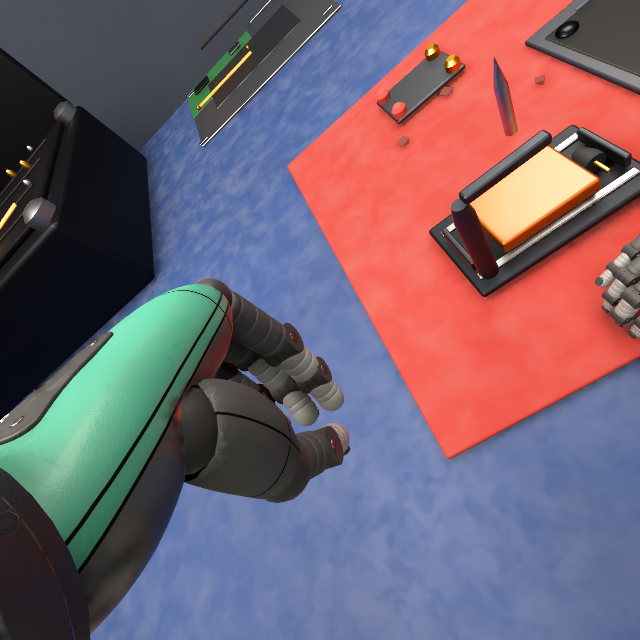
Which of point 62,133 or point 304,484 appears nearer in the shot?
point 304,484

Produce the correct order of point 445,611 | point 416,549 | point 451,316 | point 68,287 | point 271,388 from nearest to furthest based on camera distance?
point 271,388 < point 445,611 < point 416,549 < point 451,316 < point 68,287

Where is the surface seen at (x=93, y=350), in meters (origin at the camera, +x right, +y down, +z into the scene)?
(-0.058, 0.008, 0.096)

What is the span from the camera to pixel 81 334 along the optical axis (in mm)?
1060

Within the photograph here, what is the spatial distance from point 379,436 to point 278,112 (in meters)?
0.88

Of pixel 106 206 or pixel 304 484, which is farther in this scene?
pixel 106 206

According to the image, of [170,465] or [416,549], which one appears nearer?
[170,465]

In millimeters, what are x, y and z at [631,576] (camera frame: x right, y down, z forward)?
(263, 216, 317)

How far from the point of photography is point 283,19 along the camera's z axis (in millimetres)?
1190

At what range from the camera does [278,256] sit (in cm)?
75.3

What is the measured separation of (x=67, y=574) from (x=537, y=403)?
1.428 feet

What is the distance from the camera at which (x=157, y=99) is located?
1858 mm

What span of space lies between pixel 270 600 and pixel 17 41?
2201mm

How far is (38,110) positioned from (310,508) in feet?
4.84

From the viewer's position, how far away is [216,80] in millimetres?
1314

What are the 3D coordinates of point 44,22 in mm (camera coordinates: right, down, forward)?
(-1128, -1218, 1539)

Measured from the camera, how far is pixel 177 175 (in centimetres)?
120.5

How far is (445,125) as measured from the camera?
627 millimetres

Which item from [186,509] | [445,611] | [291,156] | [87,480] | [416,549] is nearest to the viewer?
[87,480]

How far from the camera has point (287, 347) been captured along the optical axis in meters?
0.17

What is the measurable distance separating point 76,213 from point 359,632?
988mm

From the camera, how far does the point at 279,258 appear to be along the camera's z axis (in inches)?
29.46

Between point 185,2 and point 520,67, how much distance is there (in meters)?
1.69
